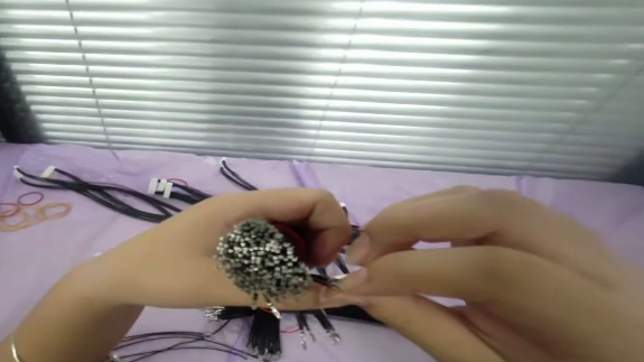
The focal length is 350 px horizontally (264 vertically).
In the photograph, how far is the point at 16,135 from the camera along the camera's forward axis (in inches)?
20.50

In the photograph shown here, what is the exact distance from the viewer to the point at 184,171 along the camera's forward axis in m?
0.531

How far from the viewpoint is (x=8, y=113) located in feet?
1.644

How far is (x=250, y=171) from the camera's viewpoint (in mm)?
573

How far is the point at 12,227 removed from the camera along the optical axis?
0.360m

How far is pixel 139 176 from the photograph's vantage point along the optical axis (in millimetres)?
490

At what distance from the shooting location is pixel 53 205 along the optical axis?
41.3 cm

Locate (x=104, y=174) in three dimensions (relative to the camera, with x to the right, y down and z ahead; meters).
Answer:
(-0.322, -0.019, 0.474)

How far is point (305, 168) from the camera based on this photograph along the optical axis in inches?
23.31

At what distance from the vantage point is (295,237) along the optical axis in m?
0.150
